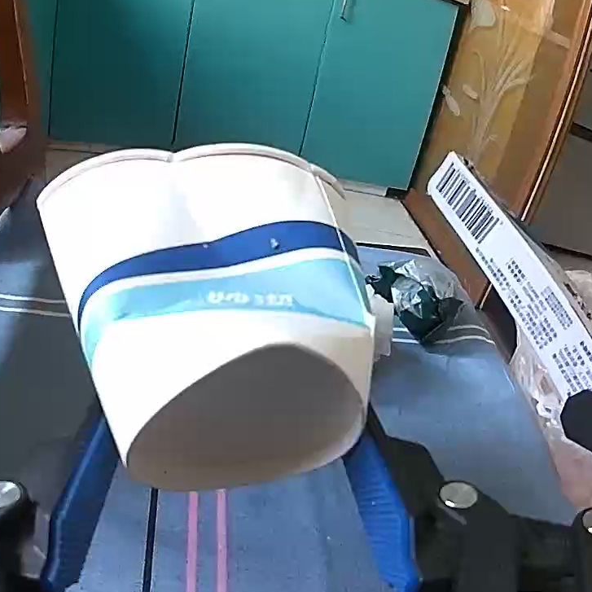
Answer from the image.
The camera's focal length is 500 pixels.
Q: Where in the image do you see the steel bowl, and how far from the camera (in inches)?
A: No steel bowl in view, so I can't say.
Q: What gripper opening do I need for the squashed white paper cup at (217, 305)?
A: 2.3 inches
